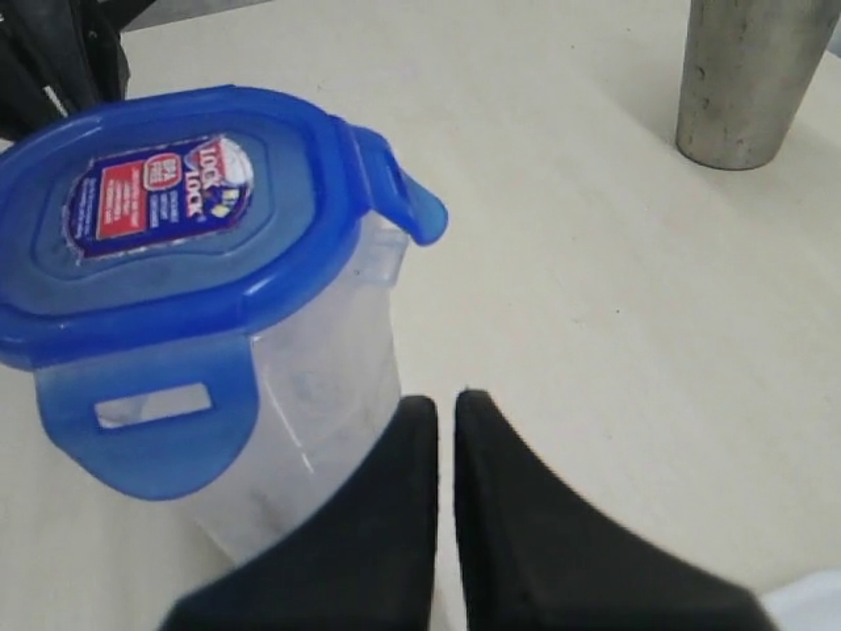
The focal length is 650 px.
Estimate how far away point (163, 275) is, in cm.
12.1
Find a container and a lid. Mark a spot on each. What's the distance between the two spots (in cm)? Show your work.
Container: pixel (203, 243), depth ≈ 12.5 cm
Lid: pixel (193, 213), depth ≈ 13.0 cm
Difference in the image plane ≈ 0.7 cm
Depth difference = 13.0 - 12.5 = 0.5 cm
Total distance = √(difference in the image plane² + depth difference²) = √(0.7² + 0.5²) = 0.9 cm
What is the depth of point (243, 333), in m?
0.117
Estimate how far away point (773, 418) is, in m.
0.292
